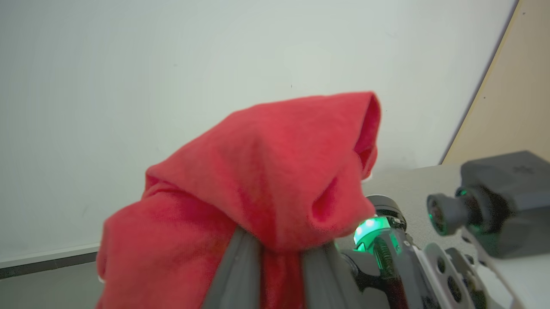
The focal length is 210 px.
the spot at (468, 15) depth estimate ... 38 inches
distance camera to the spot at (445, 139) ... 56 inches
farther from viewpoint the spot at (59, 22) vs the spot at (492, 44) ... the spot at (492, 44)
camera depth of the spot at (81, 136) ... 20 inches
